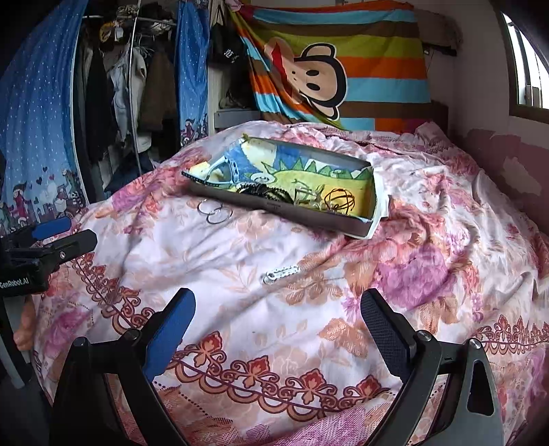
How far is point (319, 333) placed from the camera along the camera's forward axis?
0.576 feet

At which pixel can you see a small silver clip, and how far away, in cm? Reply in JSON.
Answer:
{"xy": [283, 274], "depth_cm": 26.6}

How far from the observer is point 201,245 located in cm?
28.7

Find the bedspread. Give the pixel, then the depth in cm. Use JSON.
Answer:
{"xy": [412, 274], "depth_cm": 22.7}

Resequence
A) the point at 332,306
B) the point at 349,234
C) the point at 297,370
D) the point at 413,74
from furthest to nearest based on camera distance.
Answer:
the point at 413,74 → the point at 349,234 → the point at 332,306 → the point at 297,370

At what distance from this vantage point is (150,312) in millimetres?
143

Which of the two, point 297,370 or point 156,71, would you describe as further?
point 156,71

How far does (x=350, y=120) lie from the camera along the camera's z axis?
1.458 metres

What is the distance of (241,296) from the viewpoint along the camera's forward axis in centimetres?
22.1

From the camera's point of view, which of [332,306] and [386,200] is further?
[386,200]

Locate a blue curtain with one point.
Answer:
(30,137)

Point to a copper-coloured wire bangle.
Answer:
(339, 202)

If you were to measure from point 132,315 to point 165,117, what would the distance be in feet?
3.859

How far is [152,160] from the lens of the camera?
1.212 meters

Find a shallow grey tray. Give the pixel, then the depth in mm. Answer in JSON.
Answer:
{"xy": [357, 230], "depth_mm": 326}

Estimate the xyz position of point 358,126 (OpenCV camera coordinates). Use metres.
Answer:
(0.664, -0.771, 1.458)

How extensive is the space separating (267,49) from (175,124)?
0.940 meters

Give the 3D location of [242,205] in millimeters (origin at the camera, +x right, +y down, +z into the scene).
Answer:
(-58, -32, 375)

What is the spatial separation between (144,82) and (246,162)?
3.073 feet

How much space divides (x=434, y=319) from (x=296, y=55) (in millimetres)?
1790

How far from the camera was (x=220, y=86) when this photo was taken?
1.374 m

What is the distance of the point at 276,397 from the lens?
0.410ft
